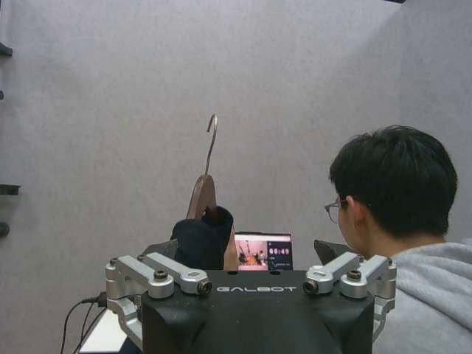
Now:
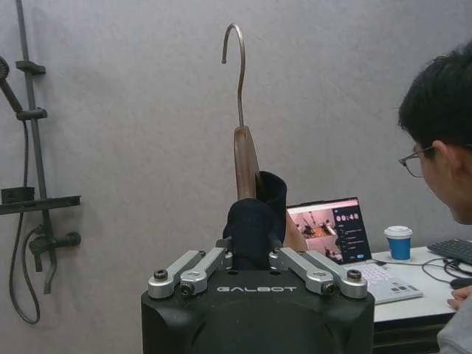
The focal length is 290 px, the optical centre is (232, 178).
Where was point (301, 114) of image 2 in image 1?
[255, 150]
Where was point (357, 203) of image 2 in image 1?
[290, 239]
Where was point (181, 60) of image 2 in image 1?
[155, 77]
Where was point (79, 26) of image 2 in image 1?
[59, 21]
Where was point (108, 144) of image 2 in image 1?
[63, 140]
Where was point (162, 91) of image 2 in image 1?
[130, 101]
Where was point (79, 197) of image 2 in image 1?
[18, 187]
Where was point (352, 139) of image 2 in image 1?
[296, 181]
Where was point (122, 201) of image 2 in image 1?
[64, 199]
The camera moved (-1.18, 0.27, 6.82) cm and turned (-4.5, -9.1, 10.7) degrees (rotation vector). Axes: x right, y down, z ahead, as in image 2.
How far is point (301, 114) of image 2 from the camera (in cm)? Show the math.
Same point in image 1: (255, 150)
Lens distortion: small
With the camera's turn undone = (255, 150) rotated by (4.5, 9.1, -10.7) degrees = (295, 118)
Parallax in x = 295 - 301 = -6 px, too small to triangulate
Depth ≈ 118.9 cm
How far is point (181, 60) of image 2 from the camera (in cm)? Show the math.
Same point in image 1: (155, 77)
Lens distortion: small
With the camera's turn undone = (155, 77) rotated by (4.5, 9.1, -10.7) degrees = (182, 67)
Parallax in y = 67 - 60 = 7 px, too small to triangulate
Depth ≈ 118.8 cm
